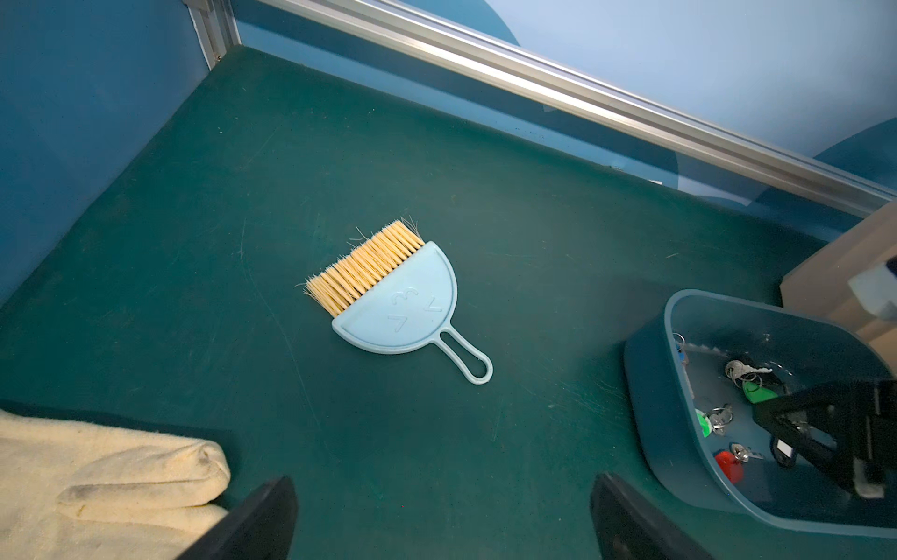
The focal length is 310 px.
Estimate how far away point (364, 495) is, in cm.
20.0
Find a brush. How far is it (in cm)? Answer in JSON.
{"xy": [387, 292], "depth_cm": 26.1}
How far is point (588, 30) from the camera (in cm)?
34.4
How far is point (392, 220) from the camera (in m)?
0.305
